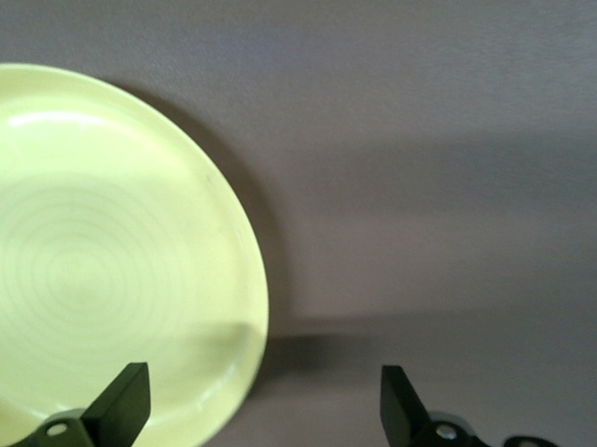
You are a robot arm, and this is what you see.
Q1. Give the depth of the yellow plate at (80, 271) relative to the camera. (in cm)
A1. 17.6 cm

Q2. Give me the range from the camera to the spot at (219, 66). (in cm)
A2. 15.5 cm

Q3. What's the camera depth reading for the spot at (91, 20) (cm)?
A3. 15.4 cm

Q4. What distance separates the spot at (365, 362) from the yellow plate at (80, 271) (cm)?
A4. 13.6 cm

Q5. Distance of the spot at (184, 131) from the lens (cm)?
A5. 16.2 cm

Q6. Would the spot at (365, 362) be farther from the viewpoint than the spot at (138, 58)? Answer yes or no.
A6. yes

